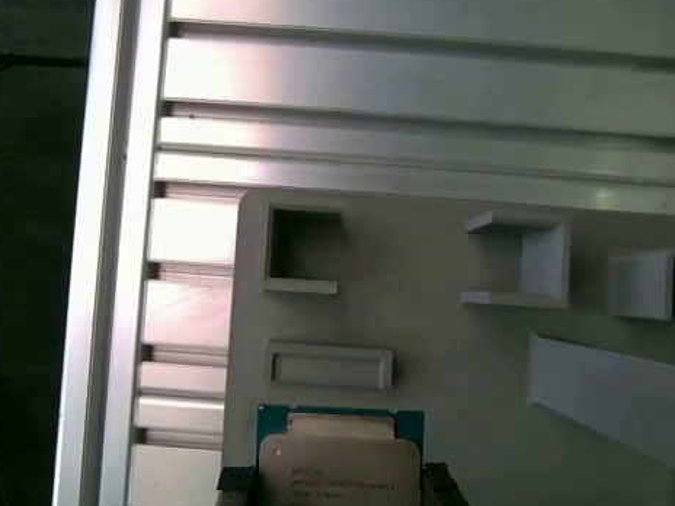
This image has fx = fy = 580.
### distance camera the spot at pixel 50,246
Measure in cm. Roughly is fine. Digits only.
110

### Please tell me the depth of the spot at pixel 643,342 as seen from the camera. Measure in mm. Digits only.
280

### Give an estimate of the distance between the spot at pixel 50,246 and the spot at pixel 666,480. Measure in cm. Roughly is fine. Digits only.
110

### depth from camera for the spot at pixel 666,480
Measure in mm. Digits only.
277

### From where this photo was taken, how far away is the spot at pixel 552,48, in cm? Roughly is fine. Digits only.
29

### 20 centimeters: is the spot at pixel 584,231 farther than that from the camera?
yes

